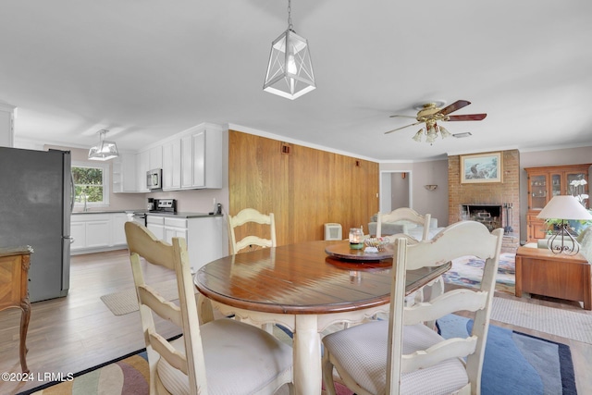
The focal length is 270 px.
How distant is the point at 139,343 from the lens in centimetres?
214

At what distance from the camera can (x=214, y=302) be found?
3.55 feet

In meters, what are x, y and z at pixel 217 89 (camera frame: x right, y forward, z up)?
(-0.83, 2.92, 1.15)

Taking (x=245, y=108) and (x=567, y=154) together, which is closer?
(x=245, y=108)

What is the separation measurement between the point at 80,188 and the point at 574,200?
8.29m

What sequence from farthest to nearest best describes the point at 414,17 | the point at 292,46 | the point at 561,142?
the point at 561,142
the point at 414,17
the point at 292,46

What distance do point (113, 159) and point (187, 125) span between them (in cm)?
334

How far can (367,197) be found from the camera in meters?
7.55

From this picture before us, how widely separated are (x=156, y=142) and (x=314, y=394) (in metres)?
5.62

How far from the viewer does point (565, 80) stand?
2.72 metres

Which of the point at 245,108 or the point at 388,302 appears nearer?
the point at 388,302

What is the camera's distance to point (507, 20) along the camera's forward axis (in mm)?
1827

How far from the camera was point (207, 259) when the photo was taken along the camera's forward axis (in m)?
4.10

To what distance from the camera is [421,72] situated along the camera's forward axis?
8.35 feet

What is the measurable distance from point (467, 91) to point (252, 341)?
3.28 m

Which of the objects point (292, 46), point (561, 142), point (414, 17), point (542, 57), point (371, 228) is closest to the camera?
point (292, 46)

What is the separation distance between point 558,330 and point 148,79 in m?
4.32

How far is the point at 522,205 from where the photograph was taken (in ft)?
21.0

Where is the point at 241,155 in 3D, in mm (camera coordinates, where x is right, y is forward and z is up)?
(-862, 4355, 663)

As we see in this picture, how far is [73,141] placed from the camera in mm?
5371

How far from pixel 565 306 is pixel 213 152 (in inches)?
185

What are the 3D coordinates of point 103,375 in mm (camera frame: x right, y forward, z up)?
(-1230, 1742, -1132)

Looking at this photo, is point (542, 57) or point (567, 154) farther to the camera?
point (567, 154)
